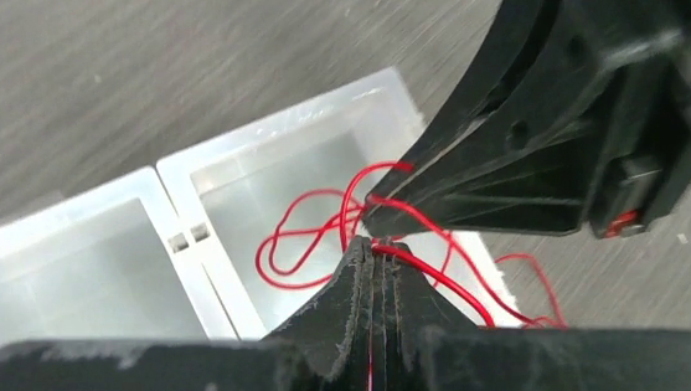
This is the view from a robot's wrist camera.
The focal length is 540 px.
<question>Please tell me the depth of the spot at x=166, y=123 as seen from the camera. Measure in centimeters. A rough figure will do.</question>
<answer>31 centimetres</answer>
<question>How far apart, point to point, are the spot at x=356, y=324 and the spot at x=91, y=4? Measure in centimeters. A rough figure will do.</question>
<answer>30 centimetres</answer>
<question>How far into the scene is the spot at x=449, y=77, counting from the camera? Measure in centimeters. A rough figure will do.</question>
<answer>36 centimetres</answer>
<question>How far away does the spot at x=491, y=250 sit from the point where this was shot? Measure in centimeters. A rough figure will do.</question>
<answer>34 centimetres</answer>
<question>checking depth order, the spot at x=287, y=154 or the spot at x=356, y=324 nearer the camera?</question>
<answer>The spot at x=356, y=324</answer>
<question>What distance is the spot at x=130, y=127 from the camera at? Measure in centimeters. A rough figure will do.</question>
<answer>31 centimetres</answer>
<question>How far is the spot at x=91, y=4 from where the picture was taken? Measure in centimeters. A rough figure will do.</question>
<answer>31 centimetres</answer>
